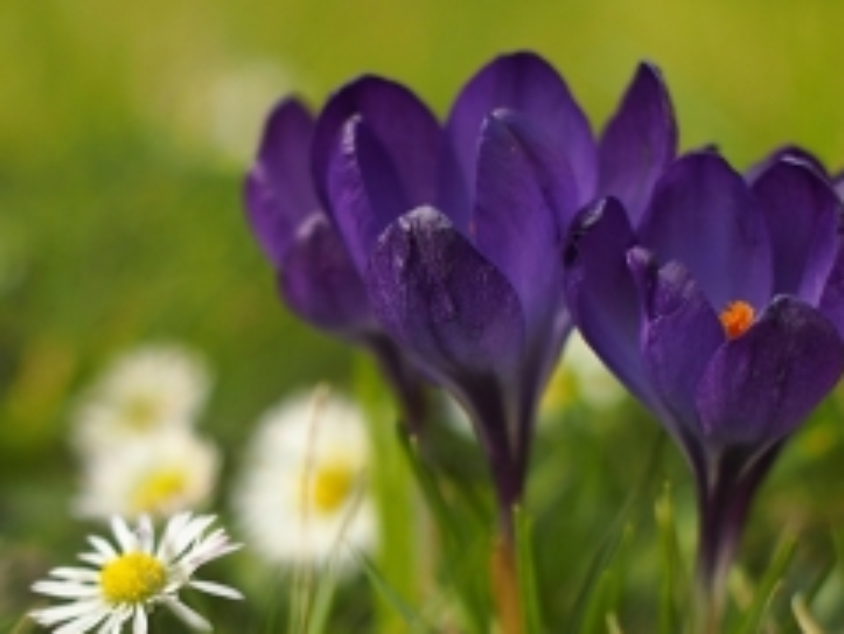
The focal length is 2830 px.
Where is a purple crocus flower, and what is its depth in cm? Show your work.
Pixel: (481, 225)
Opposite edges: (499, 57), (502, 520)
Apparent span = sqrt((502 - 499)^2 + (520 - 57)^2) = 463 px
Physical span: about 5.1 cm
Depth = focal length * physical span / apparent span = 2830 * 5.1 / 463 = 31.2 cm
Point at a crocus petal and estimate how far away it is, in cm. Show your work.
Pixel: (607, 295)
Opposite edges: (590, 208), (646, 404)
Apparent span = sqrt((646 - 590)^2 + (404 - 208)^2) = 204 px
Physical span: about 2.2 cm
Depth = focal length * physical span / apparent span = 2830 * 2.2 / 204 = 30.5 cm
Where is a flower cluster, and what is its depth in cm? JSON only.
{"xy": [576, 257], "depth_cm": 30.4}
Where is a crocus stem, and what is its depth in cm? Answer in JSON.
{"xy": [509, 604], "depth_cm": 33.3}
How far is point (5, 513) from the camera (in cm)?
42.9
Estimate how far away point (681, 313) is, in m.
0.297
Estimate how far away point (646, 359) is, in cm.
30.4
